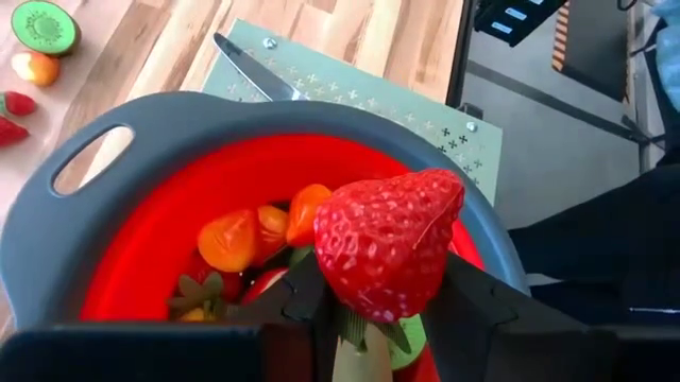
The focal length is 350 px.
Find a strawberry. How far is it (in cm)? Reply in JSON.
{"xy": [388, 243], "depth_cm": 7.0}
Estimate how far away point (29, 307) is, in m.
0.116
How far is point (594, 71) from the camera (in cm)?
186.4
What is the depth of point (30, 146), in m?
0.329
